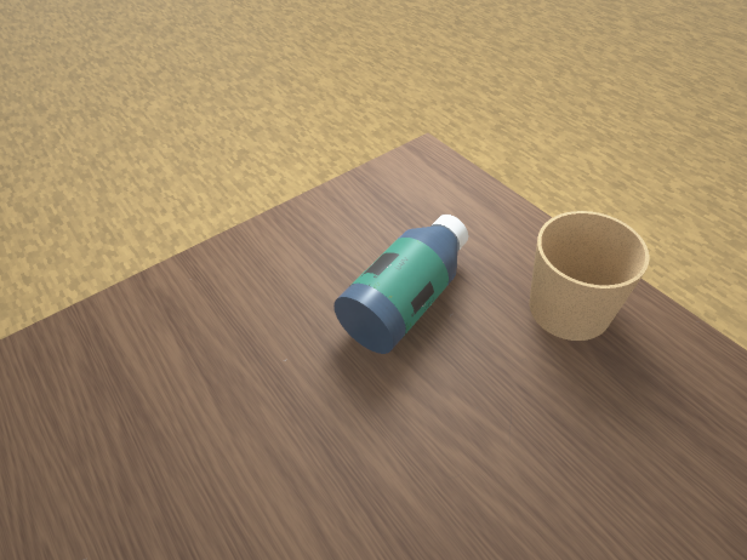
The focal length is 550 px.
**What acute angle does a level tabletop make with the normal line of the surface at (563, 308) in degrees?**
Approx. 5 degrees.

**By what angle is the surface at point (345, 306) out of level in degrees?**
Approx. 90 degrees.

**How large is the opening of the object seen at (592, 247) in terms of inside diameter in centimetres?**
Approx. 6.8 cm.

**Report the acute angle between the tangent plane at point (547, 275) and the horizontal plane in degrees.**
Approx. 86 degrees.

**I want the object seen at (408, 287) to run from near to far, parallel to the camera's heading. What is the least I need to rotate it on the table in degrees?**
Approx. 40 degrees.

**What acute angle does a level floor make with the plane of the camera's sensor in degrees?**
Approx. 41 degrees.

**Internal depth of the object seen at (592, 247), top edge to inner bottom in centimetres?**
Approx. 6.4 cm.

